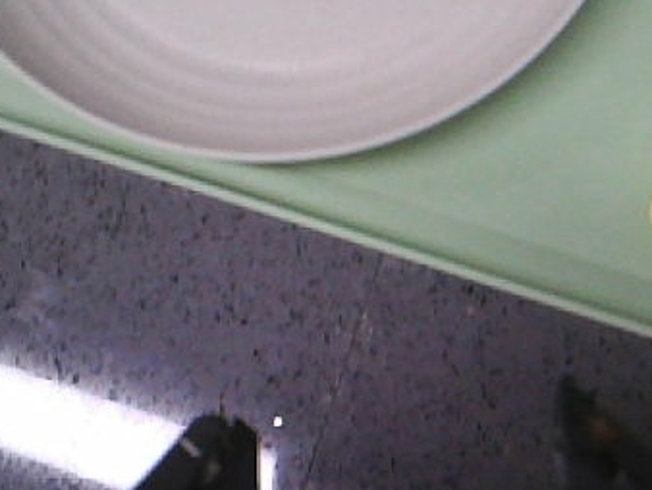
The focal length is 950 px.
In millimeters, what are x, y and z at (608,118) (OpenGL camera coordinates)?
(89, 40, -296)

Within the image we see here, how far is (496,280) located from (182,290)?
98mm

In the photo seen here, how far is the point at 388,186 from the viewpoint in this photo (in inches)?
11.78

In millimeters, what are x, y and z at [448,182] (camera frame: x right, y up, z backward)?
(39, 20, -297)

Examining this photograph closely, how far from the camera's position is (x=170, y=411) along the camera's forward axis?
0.297 m

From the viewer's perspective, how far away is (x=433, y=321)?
293 millimetres

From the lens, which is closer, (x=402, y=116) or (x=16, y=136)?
(x=402, y=116)

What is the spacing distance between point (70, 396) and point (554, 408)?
148 millimetres

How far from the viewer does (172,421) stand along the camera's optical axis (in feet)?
0.973

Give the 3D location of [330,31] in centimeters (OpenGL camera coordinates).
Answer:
(0.2, 6.9, -30.7)

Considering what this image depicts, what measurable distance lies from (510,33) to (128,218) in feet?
0.438

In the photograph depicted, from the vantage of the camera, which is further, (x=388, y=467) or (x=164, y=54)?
(x=164, y=54)

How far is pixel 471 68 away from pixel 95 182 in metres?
0.125

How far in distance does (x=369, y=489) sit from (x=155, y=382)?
0.240 ft

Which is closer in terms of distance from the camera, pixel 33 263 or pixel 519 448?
pixel 519 448

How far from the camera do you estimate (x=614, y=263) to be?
11.37 inches

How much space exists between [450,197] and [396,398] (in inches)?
2.54

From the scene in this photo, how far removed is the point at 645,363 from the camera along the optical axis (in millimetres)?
285

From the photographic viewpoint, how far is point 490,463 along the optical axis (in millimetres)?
285

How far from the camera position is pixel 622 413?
284 millimetres

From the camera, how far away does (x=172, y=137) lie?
11.06 inches
